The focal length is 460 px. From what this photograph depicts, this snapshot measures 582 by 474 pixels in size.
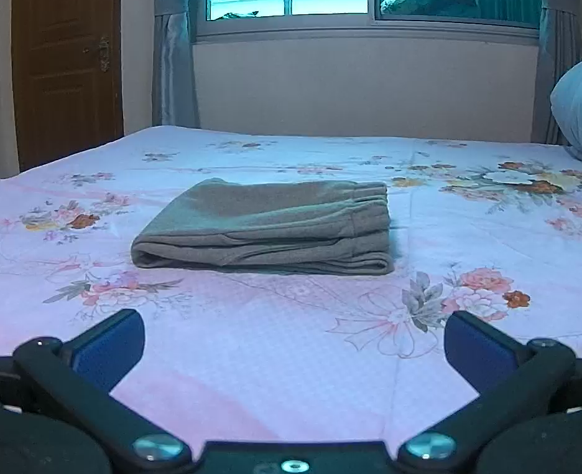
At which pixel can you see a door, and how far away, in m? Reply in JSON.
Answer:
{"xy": [72, 19], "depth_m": 2.043}

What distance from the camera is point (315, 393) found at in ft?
1.05

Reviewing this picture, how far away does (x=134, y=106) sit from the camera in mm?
2123

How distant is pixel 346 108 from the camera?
1.90 m

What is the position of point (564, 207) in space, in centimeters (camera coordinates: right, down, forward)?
(47.2, -4.5, 70.0)

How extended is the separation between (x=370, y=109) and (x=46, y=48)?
69.62 inches

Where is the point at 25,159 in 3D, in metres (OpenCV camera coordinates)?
(-1.580, -0.438, 2.392)

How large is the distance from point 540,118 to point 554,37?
0.35 meters

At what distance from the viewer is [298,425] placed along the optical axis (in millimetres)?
290

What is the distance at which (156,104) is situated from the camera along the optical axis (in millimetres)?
1945

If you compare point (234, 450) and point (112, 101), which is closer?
point (234, 450)

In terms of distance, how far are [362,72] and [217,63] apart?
2.170ft

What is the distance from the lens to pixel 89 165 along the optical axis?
109.2 cm

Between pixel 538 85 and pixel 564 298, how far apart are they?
1.63m

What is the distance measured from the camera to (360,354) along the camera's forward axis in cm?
36.4

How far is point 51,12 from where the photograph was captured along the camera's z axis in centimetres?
205.4

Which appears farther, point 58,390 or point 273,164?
point 273,164
